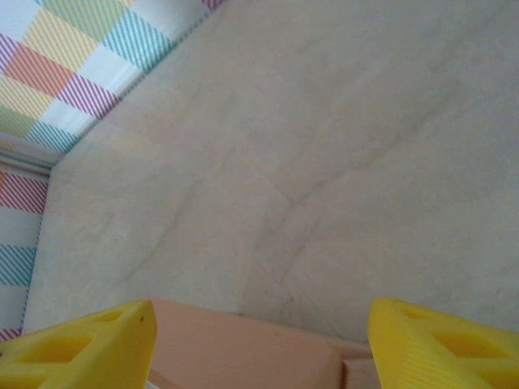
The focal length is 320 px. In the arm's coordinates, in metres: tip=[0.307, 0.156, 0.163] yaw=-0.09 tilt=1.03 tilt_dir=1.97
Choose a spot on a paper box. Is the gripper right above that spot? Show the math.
Paper box: pixel (243, 348)
Going straight down, the gripper lands at: (409, 321)
Error right in the image ≈ -0.049 m
Error up in the image ≈ -0.012 m
Image right, in the arm's axes = (cos(yaw), sin(yaw)) = (cos(-0.09), sin(-0.09)) = (0.996, -0.090)
Image up, in the arm's axes = (-sin(yaw), cos(yaw)) = (0.090, 0.996)
Move = error right · image right + error up · image up = -0.049 · (0.996, -0.090) + (-0.012) · (0.090, 0.996) = (-0.050, -0.008) m
Target = tip + move = (0.307, 0.156) + (-0.050, -0.008) = (0.257, 0.148) m
Distance to move = √((-0.050)² + (-0.008)²) = 0.051 m
Lined up (within 0.02 m)? 0.051 ≥ 0.02, so no
